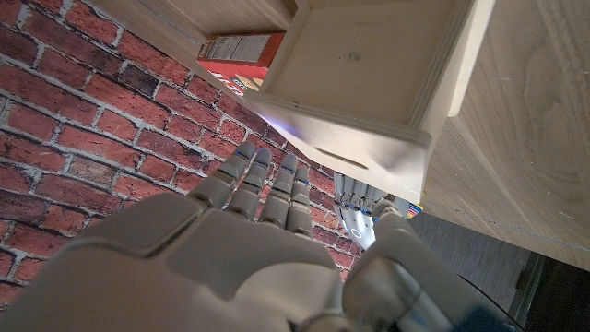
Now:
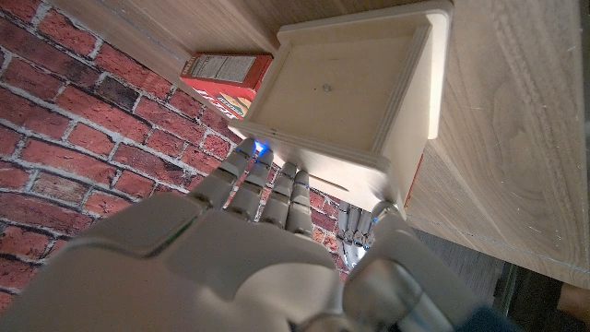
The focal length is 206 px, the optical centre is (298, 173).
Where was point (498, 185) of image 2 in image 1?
[526, 166]
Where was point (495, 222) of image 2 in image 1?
[521, 208]
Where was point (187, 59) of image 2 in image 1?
[203, 42]
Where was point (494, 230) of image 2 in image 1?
[519, 216]
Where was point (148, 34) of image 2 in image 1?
[166, 18]
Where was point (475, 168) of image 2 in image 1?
[500, 147]
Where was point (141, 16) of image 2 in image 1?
out of view
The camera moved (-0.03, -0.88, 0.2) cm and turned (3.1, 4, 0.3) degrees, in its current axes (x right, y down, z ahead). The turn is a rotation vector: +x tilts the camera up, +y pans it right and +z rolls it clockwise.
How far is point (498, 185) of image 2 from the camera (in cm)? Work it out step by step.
Same point in image 1: (526, 166)
Lens distortion: small
Corrected for the turn = (526, 166) rotated by (-3.1, -4, -0.3) degrees = (496, 176)
Parallax in y = 176 - 185 = -9 px, too small to triangulate
Depth by eye ≈ 24.7 cm
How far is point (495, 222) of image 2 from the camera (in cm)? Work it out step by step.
Same point in image 1: (521, 208)
Lens distortion: small
Corrected for the turn = (521, 208) rotated by (-3.1, -4, -0.3) degrees = (494, 216)
Parallax in y = 216 - 222 = -6 px, too small to triangulate
Depth by eye ≈ 35.0 cm
